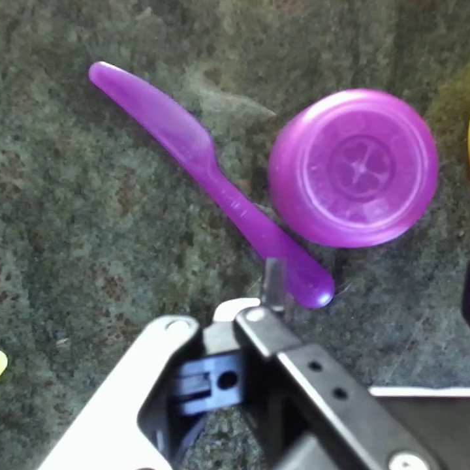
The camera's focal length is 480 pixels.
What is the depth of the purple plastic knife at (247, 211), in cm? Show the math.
Physical size ≈ 16.8 cm
Opposite edges: (110, 64), (330, 300)
Apparent size = √((330 - 110)² + (300 - 64)²) = 323 px
Distance = focal length · physical size / apparent size = 480 · 16.8 / 323 = 25.0 cm
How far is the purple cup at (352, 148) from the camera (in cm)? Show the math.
Physical size ≈ 5.7 cm
Opposite edges: (352, 89), (352, 247)
Apparent size = 247 - 89 = 158 px
Distance = focal length · physical size / apparent size = 480 · 5.7 / 158 = 17.3 cm
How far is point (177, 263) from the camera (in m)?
0.260
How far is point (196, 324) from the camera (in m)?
0.117
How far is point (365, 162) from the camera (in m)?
0.172
